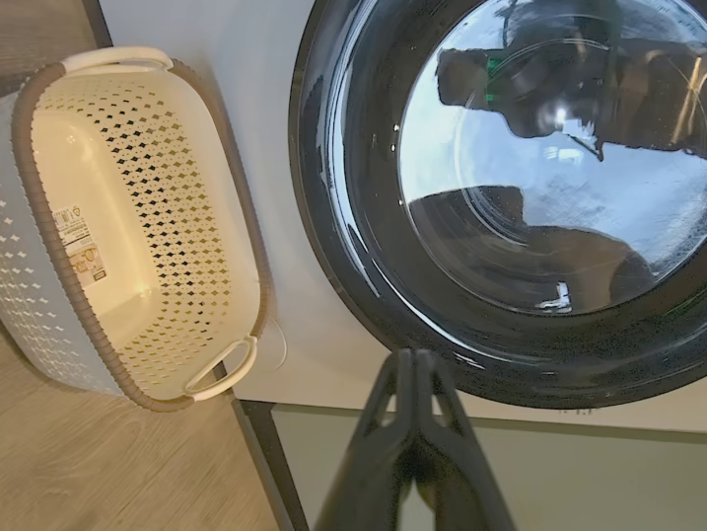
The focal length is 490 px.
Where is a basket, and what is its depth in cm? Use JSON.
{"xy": [94, 191], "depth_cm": 51.0}
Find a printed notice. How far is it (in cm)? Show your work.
Location: (94, 261)
Endpoints: (65, 209), (96, 282)
Size in the image = √((96 − 65)² + (282 − 209)²) = 79 px
Actual size ≈ 7.9 cm
Distance = focal length × actual size ÷ size in the image = 490 × 7.9 ÷ 79 = 49.0 cm
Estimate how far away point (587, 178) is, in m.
0.441
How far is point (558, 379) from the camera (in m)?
0.484
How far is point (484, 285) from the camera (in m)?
0.498
